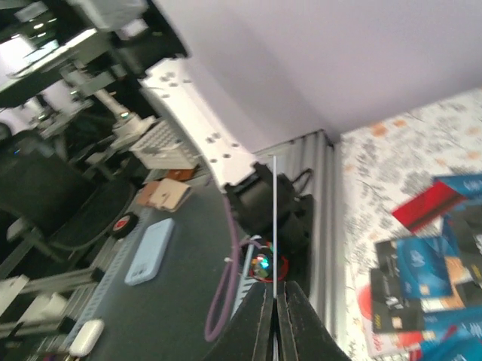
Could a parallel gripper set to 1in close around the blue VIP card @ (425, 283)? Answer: no
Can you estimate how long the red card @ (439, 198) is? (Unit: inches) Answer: Estimated 3.3in.
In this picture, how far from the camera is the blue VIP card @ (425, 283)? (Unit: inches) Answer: I'd estimate 14.4in.
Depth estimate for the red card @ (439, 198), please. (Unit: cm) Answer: Its depth is about 44.3cm.
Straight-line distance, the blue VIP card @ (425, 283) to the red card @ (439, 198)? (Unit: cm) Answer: They're about 13.2cm apart.
